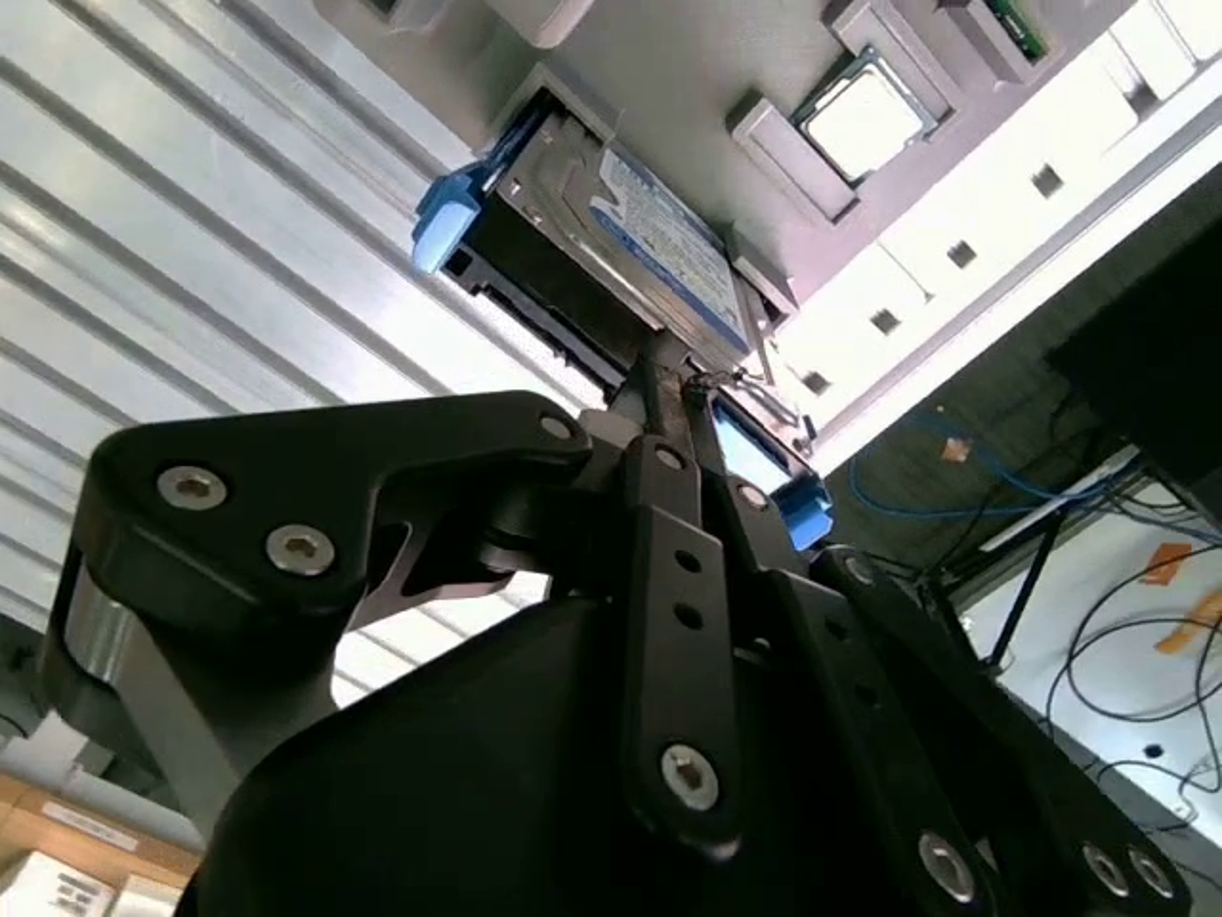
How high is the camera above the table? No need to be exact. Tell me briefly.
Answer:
The camera is at 31 cm.
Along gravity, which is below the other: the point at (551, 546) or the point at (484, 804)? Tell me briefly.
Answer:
It's the point at (551, 546).
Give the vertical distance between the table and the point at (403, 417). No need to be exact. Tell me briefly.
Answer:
It's 23 cm up.
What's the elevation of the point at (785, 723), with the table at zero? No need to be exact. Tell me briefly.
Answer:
Its height is 26 cm.
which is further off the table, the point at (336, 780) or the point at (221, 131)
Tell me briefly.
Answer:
It's the point at (336, 780).
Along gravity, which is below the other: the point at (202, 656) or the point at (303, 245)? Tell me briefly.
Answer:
The point at (303, 245) is lower.
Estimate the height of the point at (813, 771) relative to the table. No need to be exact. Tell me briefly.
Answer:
It's 26 cm up.
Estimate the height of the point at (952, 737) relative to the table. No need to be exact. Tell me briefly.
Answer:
Its height is 25 cm.
